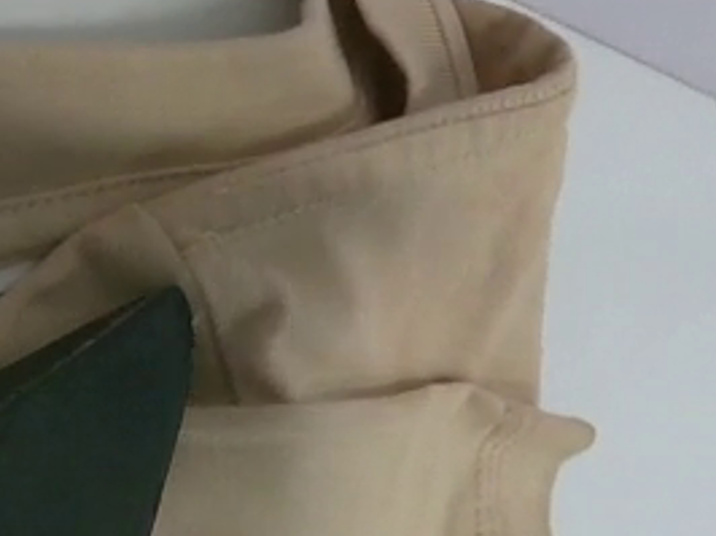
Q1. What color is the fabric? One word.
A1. Beige

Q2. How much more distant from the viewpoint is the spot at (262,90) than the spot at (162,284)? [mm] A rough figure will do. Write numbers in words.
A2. Twenty-five millimetres.

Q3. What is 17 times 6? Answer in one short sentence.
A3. 17 times 6 is 102.

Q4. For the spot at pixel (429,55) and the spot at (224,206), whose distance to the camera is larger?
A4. The spot at pixel (429,55).

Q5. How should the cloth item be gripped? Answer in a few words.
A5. Gently pinch a folded edge

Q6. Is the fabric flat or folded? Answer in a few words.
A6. Folded and slightly rumpled

